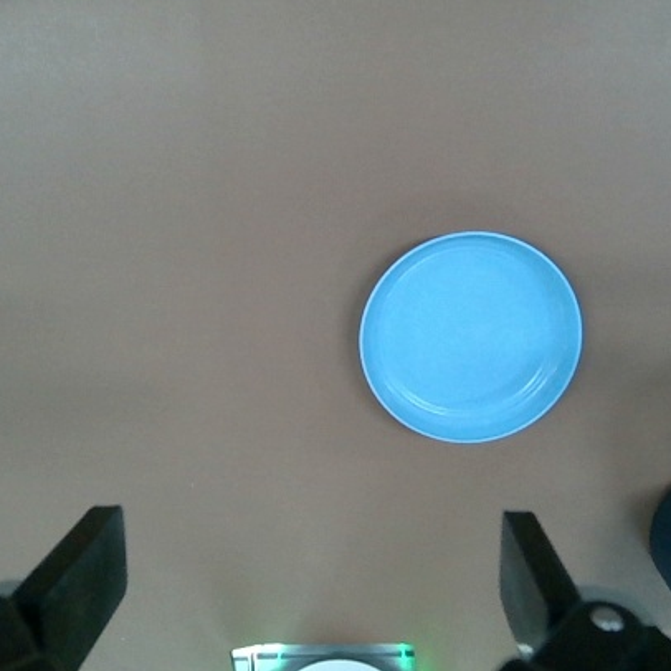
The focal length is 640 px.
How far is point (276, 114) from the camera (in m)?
0.547
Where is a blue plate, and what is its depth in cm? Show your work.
Position in the image: (473, 319)
Edge pixels: (361, 337), (580, 337)
Size in pixels = 580 - 361 = 219 px
Actual size ≈ 19.9 cm
Distance from the camera = focal length · actual size / size in pixels = 640 · 19.9 / 219 = 58.2 cm
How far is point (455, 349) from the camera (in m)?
0.591
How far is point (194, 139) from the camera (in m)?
0.552
